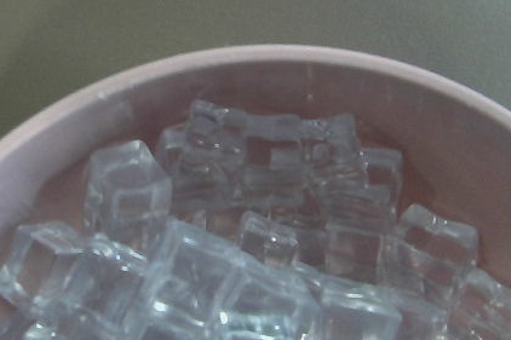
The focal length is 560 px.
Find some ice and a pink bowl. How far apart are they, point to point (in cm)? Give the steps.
Ice: at (127, 203), depth ≈ 17.8 cm
Pink bowl: at (482, 167), depth ≈ 15.2 cm
Gap across the image ≈ 10.0 cm
Depth gap = 17.8 - 15.2 = 2.6 cm
Total distance = sqrt(gap across the image^2 + depth gap^2) = sqrt(10.0^2 + 2.6^2) = 10.3 cm
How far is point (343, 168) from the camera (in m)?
0.178
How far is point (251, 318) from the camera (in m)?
0.162
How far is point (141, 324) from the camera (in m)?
0.163
